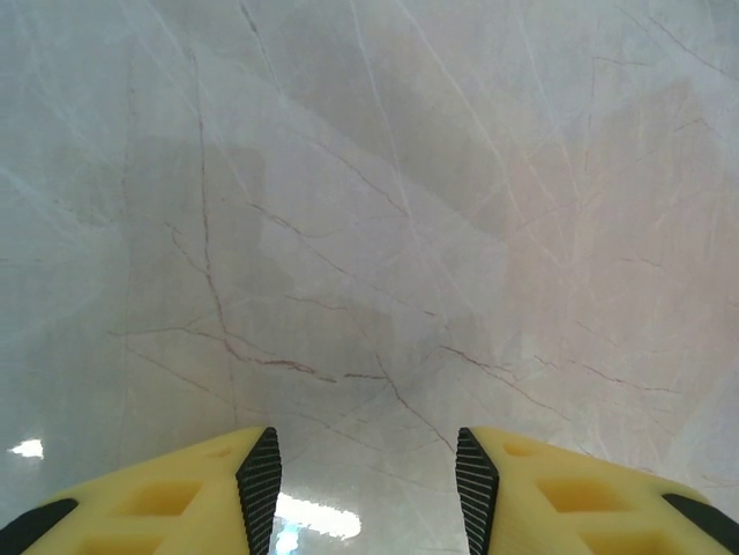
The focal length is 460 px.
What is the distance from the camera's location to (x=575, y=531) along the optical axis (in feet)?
0.181

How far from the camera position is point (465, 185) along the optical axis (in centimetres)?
10.1

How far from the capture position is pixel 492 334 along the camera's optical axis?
110mm

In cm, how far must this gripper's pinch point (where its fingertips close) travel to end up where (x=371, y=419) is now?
0.9

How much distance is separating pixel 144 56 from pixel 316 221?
0.040 m

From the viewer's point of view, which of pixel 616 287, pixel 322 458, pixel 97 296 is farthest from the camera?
pixel 616 287

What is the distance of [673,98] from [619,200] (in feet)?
0.103

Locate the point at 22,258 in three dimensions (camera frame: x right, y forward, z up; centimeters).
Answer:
(-5.6, 7.3, 0.3)

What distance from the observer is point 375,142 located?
9.2 centimetres

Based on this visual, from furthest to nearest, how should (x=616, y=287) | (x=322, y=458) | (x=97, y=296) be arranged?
(x=616, y=287), (x=322, y=458), (x=97, y=296)

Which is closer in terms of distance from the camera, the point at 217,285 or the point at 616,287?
the point at 217,285

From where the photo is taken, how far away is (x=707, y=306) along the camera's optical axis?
13.8 cm

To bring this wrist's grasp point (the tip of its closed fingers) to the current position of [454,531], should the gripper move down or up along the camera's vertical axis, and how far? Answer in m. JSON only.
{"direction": "down", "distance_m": 0.029}

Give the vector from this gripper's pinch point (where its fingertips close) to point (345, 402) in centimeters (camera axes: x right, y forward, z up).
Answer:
(-0.5, 0.6, 0.8)

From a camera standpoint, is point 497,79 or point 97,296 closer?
point 97,296

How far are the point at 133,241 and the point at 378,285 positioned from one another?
1.87 inches

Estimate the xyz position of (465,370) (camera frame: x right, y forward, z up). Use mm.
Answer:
(25, 109, -22)

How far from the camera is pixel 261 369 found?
9.0cm

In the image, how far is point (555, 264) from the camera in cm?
11.4

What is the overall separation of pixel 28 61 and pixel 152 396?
0.059 m

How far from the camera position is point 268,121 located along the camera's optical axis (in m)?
0.084

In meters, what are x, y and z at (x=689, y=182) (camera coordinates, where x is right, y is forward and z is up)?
(0.092, 0.127, 0.027)

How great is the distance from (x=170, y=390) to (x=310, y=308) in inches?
1.20

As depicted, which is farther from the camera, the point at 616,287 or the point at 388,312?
the point at 616,287

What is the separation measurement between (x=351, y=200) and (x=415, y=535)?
83 millimetres

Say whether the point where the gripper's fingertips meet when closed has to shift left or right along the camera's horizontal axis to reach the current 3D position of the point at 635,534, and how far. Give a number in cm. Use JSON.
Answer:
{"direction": "right", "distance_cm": 3.3}

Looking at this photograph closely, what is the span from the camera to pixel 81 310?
0.077 metres
